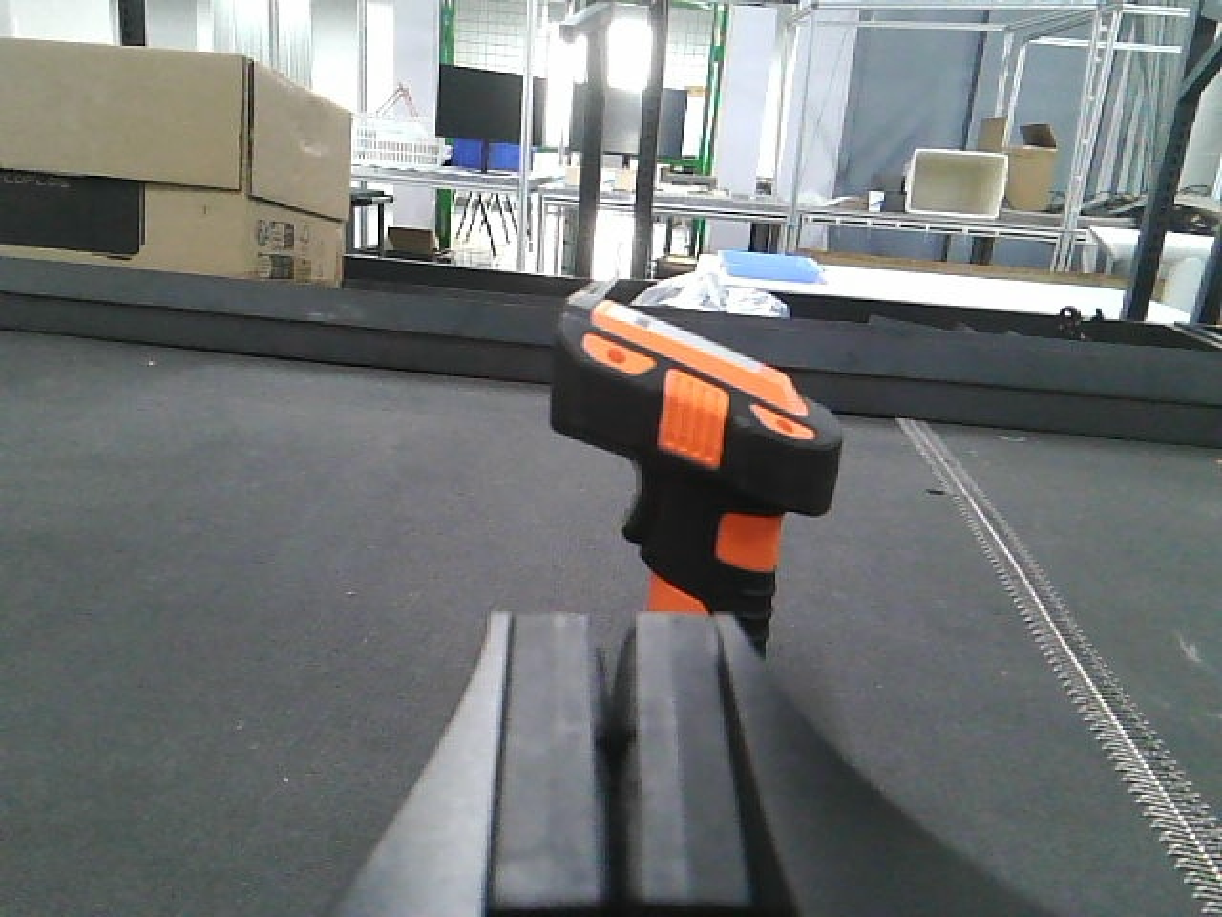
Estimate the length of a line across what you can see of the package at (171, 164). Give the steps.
Physical size ≈ 21.6 cm
Endpoints: (163, 268), (180, 51)
Size in the image = √((180 − 163)² + (268 − 51)²) = 218 px
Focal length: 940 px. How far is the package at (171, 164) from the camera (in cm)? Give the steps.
Depth = focal length × physical size / size in the image = 940 × 21.6 / 218 = 93.1 cm
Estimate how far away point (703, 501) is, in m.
0.319
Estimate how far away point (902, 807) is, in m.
0.371
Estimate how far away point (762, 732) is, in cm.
9.0
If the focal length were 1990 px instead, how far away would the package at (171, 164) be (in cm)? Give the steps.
Depth = focal length × physical size / size in the image = 1990 × 21.6 / 218 = 197.2 cm
